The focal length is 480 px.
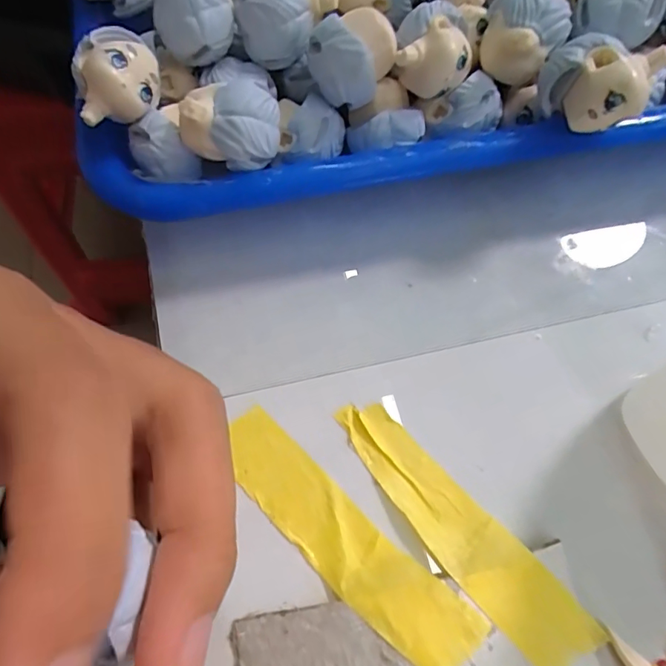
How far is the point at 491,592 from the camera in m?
0.132

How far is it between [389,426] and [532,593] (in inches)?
2.17

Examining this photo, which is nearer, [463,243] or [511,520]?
[511,520]

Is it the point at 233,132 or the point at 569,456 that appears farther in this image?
the point at 569,456

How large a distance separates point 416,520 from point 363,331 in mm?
57

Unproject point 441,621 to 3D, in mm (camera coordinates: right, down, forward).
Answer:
(27, 73, 126)

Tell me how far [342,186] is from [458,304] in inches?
2.13

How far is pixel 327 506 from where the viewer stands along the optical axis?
0.138 meters

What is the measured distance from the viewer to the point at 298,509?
0.450 ft

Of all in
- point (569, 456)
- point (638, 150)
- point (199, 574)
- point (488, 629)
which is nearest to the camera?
point (199, 574)

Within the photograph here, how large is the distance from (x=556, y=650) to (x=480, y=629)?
0.064 ft

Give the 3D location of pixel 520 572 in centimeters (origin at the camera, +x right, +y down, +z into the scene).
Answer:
(4.9, 6.3, 13.3)

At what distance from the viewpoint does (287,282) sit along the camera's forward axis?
0.520ft

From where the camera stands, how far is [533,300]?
16.4 centimetres

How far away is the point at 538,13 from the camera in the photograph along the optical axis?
141 mm

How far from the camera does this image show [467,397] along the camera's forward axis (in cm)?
15.3

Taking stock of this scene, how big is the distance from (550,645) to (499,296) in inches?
3.82

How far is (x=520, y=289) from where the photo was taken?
0.541ft

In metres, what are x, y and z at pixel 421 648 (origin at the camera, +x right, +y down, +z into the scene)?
(0.022, 0.078, 0.125)

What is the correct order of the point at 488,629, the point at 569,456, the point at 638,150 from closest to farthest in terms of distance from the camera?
the point at 488,629
the point at 569,456
the point at 638,150

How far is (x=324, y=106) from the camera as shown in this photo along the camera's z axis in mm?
141

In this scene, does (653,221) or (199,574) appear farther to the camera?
(653,221)

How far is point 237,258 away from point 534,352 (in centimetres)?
9.9
